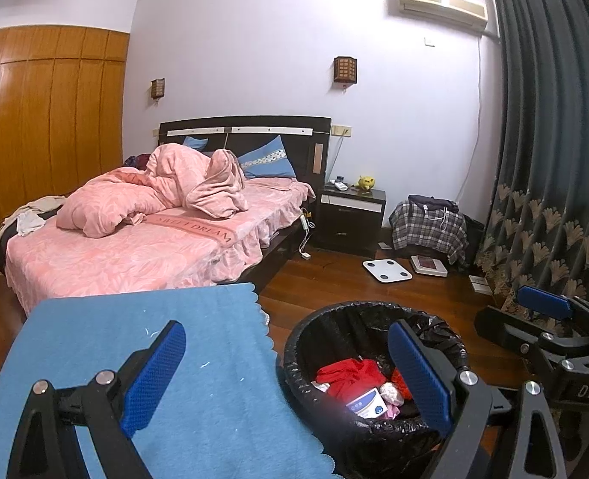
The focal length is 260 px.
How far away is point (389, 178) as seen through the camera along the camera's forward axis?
209.5 centimetres

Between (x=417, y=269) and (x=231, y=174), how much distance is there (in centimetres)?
143.6

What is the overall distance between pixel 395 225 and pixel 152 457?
204.2cm

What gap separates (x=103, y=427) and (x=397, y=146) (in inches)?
90.83

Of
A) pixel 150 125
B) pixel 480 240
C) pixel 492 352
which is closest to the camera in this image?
pixel 492 352

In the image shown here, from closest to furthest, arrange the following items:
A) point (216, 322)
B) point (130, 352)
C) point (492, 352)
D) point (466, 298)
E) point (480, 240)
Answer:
1. point (130, 352)
2. point (216, 322)
3. point (492, 352)
4. point (466, 298)
5. point (480, 240)

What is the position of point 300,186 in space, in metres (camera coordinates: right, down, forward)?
(0.048, -0.416, 2.038)

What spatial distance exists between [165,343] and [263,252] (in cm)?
129.7

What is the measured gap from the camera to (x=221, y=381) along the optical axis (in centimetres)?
35.6

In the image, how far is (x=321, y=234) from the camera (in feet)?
6.713

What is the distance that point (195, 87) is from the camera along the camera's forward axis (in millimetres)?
2369

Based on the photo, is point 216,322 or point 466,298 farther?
point 466,298

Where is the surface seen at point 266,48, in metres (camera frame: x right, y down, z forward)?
(-0.253, -1.832, 2.024)

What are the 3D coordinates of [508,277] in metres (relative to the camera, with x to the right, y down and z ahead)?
(1.403, 0.223, 1.285)

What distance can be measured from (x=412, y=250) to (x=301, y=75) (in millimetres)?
1772

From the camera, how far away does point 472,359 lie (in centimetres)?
98.2

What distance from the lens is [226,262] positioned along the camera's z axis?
1062 millimetres

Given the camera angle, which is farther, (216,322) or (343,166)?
(343,166)

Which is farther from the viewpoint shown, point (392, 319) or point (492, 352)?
point (492, 352)

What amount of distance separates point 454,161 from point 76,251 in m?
2.551

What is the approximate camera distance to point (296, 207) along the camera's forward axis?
1.824 meters

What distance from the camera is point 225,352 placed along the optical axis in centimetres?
41.5

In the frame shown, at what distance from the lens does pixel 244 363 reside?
1.305 feet
